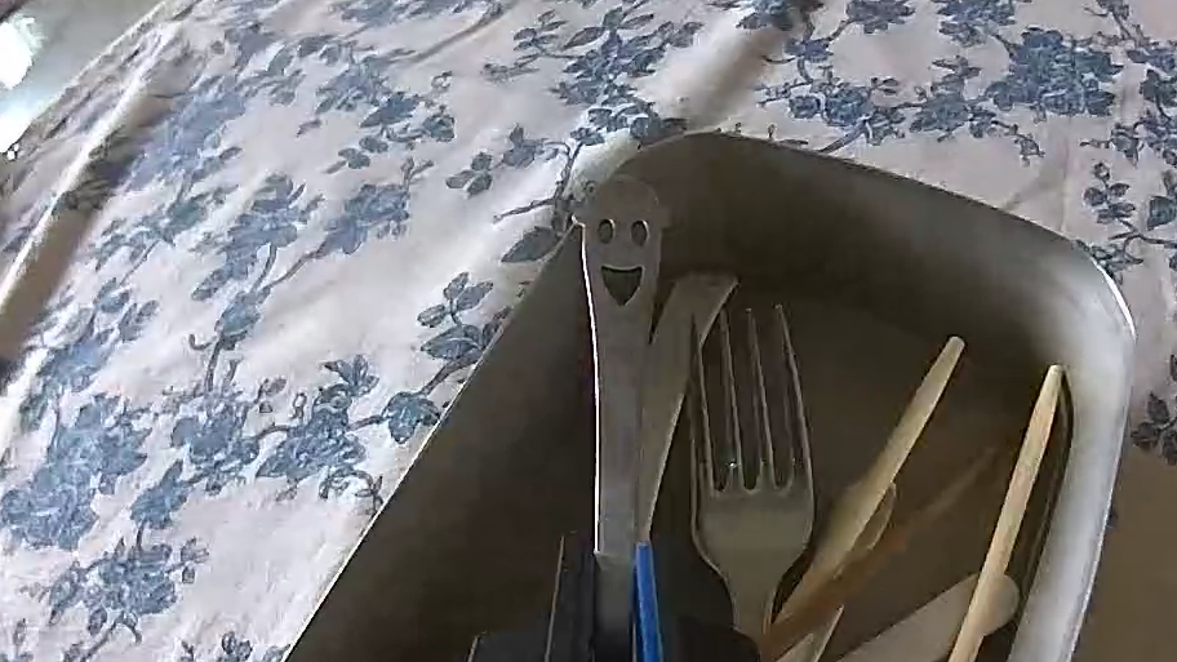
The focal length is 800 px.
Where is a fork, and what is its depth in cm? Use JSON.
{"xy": [749, 520], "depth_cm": 16.7}
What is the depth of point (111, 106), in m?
0.35
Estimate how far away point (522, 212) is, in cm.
25.0
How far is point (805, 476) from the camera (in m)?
0.17
